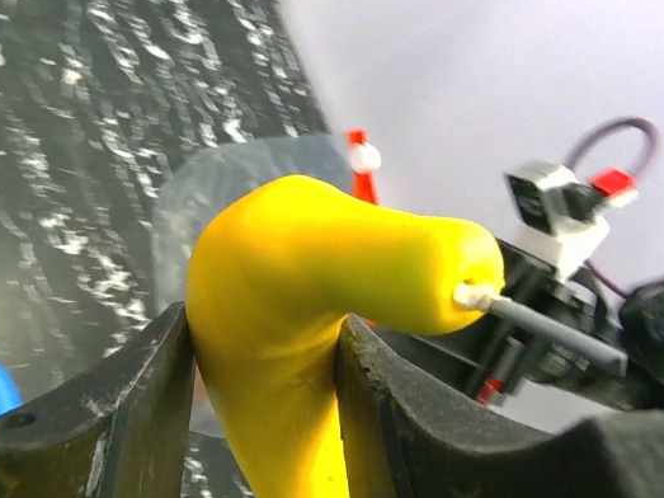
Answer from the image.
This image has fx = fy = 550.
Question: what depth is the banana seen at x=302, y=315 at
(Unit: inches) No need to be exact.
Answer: The banana seen at x=302, y=315 sits about 4 inches away.

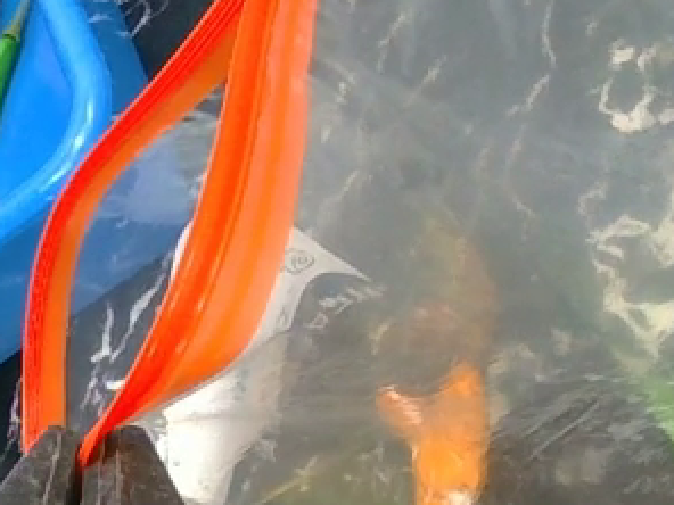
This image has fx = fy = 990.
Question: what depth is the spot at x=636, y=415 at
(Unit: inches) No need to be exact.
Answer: The spot at x=636, y=415 sits about 14 inches away.

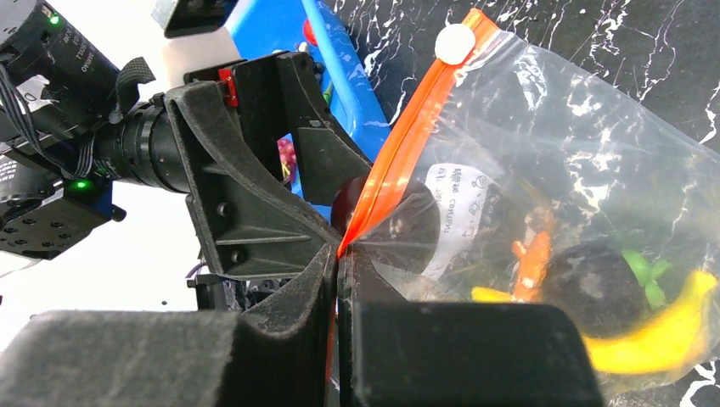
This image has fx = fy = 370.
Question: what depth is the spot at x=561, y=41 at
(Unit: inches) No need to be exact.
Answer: The spot at x=561, y=41 sits about 14 inches away.

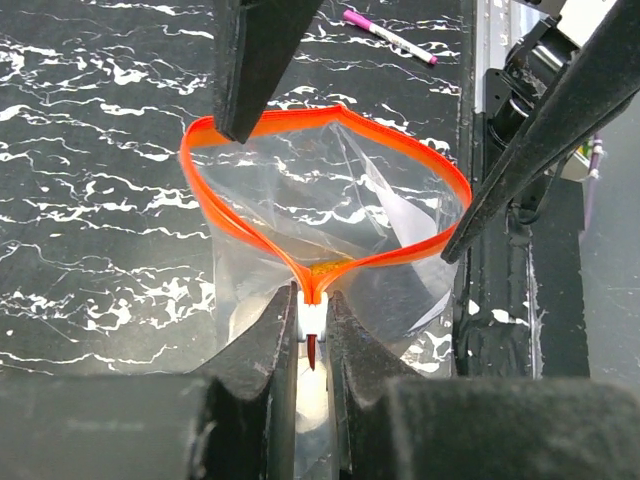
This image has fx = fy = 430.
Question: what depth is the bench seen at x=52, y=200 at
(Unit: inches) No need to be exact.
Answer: The bench seen at x=52, y=200 sits about 18 inches away.

